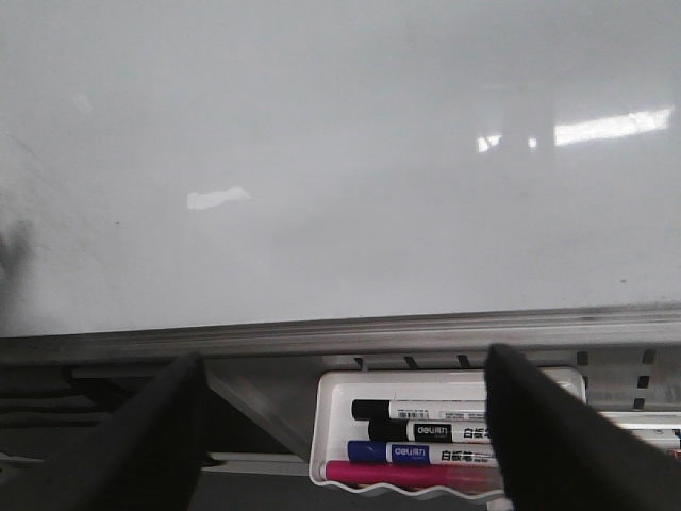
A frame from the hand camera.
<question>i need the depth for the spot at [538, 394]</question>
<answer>8.8 cm, roughly.</answer>
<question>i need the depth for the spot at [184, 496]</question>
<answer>9.5 cm, roughly.</answer>
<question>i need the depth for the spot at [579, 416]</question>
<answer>8.1 cm, roughly.</answer>
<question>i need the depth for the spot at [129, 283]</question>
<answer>32.4 cm, roughly.</answer>
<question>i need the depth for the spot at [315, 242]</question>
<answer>27.5 cm, roughly.</answer>
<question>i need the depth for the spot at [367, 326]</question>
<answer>27.5 cm, roughly.</answer>
